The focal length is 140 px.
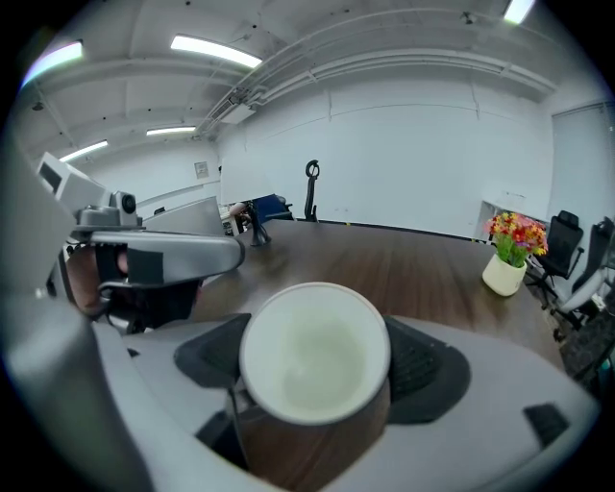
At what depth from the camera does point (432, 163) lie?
1.665 metres

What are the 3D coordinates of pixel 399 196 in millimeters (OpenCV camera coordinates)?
(1423, -827, 2163)

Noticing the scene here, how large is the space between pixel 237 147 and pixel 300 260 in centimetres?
480.9

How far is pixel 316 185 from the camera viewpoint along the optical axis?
9.366ft

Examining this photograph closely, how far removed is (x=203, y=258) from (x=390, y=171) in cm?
267.8

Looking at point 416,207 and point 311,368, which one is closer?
point 311,368

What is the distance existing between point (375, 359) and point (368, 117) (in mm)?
2931

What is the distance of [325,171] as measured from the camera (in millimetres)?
2631

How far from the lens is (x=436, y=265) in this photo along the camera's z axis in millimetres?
335

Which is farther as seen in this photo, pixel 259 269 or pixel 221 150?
pixel 221 150

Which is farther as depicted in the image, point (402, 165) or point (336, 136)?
point (336, 136)

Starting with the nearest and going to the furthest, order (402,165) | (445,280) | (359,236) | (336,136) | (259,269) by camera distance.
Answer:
(445,280)
(259,269)
(359,236)
(402,165)
(336,136)

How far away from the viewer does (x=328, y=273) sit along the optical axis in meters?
0.374

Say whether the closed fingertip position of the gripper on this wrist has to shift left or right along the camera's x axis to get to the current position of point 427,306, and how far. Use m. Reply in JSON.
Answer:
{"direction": "right", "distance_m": 0.233}

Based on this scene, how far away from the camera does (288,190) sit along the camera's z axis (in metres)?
3.256

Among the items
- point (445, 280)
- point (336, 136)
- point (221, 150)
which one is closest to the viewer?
point (445, 280)

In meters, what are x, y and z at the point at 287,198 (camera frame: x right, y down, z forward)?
(-0.638, -1.142, 3.364)

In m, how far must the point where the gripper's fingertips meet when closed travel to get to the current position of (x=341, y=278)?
0.258

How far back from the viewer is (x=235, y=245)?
0.318 feet

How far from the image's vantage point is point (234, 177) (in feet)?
1.418

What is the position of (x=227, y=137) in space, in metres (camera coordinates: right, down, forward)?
(-2.765, -3.432, 3.566)

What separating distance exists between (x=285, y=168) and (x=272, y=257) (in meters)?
3.164

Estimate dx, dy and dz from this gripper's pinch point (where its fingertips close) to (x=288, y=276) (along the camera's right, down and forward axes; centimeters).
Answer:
(-6.1, 2.9, 27.3)

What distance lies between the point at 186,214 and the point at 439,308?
0.595 m

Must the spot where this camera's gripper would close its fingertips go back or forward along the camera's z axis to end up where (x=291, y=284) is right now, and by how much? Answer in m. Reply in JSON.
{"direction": "forward", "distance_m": 0.240}

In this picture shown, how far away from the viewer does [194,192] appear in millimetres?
3820

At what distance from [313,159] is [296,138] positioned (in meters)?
0.621
